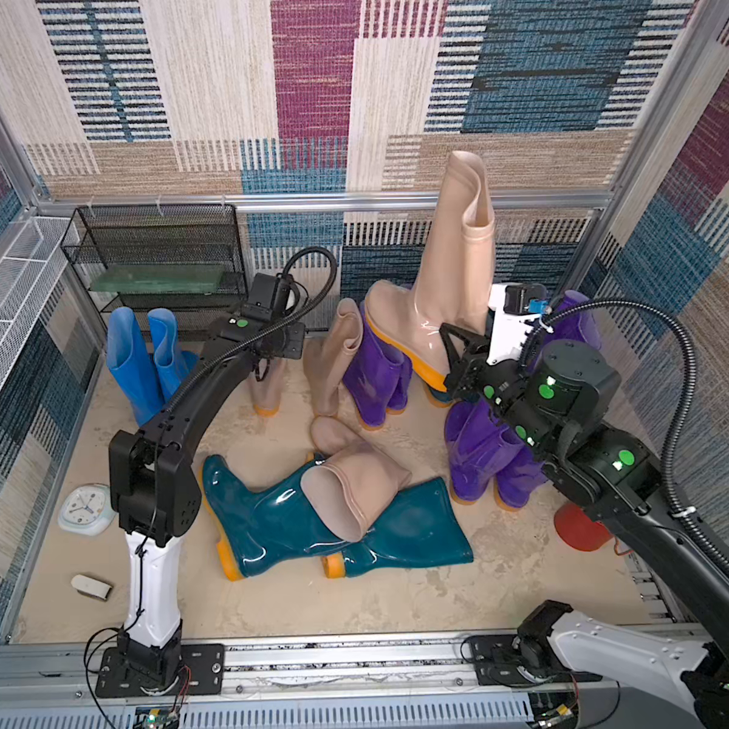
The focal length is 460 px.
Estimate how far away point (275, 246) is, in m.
1.07
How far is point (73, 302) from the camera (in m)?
1.12
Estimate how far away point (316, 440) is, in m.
1.00
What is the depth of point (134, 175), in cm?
92.1
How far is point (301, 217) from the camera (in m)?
1.01
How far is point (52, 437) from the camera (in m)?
1.02
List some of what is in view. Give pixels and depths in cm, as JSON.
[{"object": "blue boot standing left", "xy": [127, 357], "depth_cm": 82.6}, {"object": "green pad on shelf", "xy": [113, 278], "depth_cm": 99.7}]
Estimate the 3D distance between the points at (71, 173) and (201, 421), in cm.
66.6
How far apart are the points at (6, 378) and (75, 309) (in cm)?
46.9
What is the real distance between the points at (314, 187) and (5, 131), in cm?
57.5
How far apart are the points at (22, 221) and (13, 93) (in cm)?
21.7
